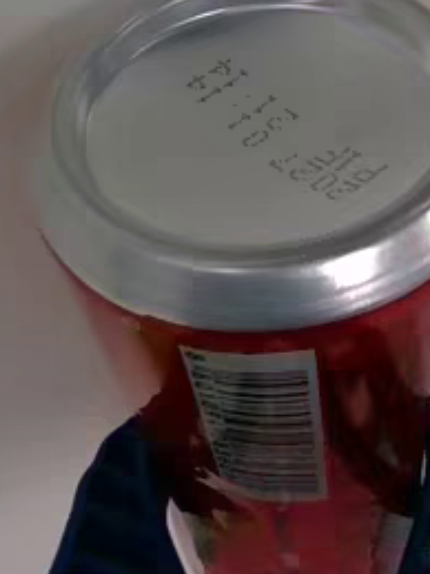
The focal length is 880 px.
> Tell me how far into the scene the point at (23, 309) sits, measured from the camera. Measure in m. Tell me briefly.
Depth: 0.142 metres.
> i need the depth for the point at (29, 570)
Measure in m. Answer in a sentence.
It's about 0.210 metres away.
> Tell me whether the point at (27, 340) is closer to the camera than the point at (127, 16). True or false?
False.
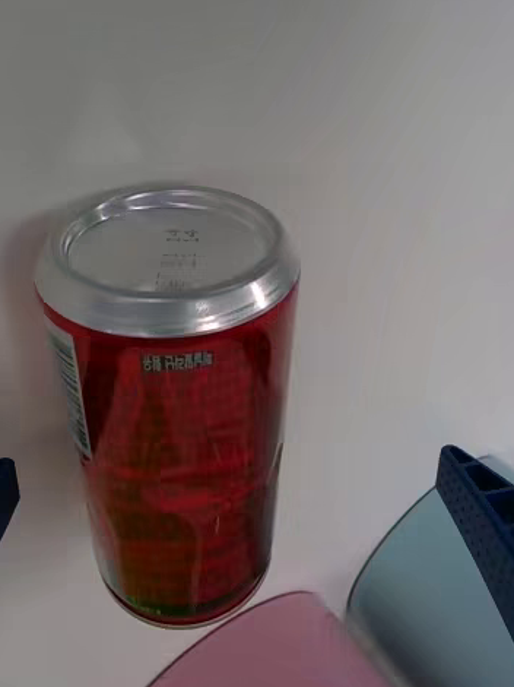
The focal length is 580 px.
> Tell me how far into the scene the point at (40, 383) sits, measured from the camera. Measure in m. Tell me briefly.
Depth: 0.143 metres.
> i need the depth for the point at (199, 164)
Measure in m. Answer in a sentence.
It's about 0.135 metres away.
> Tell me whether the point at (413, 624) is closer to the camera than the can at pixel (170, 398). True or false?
False.
